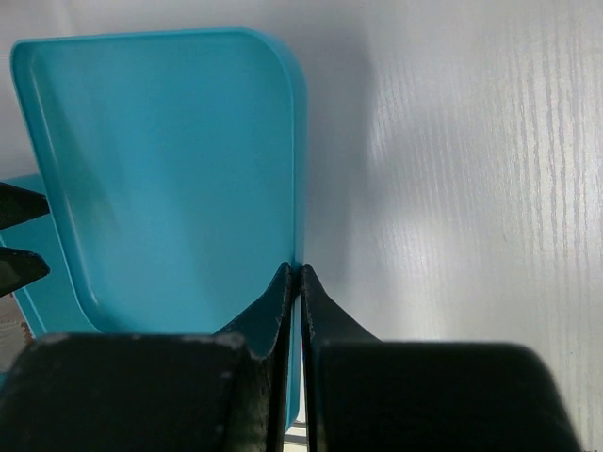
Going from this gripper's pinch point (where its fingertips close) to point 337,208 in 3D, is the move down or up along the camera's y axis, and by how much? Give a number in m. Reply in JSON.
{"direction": "up", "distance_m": 0.028}

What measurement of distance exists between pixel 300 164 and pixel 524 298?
14.5cm

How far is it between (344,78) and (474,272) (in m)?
0.128

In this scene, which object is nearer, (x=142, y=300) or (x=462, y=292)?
(x=462, y=292)

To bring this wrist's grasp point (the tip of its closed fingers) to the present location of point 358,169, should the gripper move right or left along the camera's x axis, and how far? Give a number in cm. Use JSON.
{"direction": "right", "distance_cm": 3.4}

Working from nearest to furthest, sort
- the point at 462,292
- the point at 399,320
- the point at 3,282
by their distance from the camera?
the point at 3,282 → the point at 462,292 → the point at 399,320

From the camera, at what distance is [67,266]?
0.249 m

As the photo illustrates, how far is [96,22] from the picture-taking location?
9.29 inches

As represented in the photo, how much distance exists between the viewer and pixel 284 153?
160 millimetres

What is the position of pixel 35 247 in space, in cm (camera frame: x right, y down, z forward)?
(-19.9, 1.6, 27.1)

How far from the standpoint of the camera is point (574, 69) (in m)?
0.160

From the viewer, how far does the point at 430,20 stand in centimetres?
17.2

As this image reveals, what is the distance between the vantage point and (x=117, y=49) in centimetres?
18.0

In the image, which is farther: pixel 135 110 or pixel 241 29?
pixel 135 110

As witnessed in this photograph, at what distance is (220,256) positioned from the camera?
0.655 ft

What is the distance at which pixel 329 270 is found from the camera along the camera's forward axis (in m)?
0.236

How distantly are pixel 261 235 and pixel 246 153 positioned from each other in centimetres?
4.1

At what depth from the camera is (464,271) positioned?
20.6 centimetres

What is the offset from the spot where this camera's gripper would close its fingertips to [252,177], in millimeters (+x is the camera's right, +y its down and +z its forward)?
(-21, -40, 23)

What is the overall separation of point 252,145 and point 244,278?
2.82 inches

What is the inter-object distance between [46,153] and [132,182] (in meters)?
0.065

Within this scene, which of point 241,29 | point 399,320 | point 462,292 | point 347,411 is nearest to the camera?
point 347,411

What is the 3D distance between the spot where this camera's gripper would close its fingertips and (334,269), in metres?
0.089

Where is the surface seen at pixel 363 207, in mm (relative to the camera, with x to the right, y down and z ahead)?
(35, -10, 214)

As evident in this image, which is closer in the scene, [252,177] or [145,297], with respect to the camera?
[252,177]

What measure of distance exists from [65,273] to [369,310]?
0.234 metres

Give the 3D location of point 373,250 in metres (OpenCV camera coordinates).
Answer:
(0.042, 0.015, 0.221)
